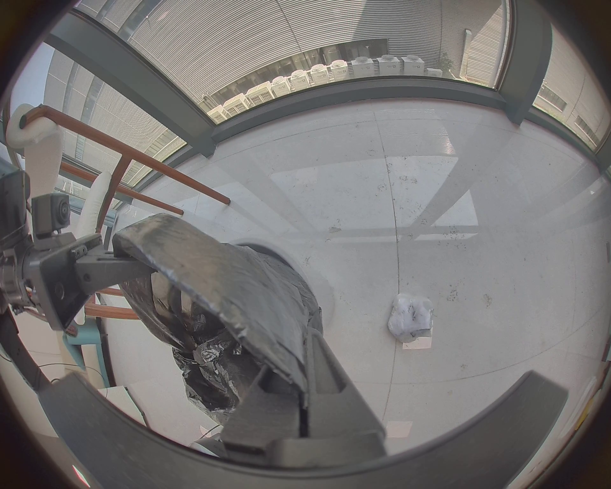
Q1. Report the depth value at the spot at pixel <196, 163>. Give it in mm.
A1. I'd say 805 mm.

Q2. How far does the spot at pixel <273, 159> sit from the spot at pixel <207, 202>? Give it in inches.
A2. Straight line: 13.9 in.

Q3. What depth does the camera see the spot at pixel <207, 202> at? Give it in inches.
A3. Roughly 26.4 in.

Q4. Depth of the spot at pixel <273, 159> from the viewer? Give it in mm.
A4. Depth: 578 mm.

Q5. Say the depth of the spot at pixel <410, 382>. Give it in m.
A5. I'd say 0.292 m.

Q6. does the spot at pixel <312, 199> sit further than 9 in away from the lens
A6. yes

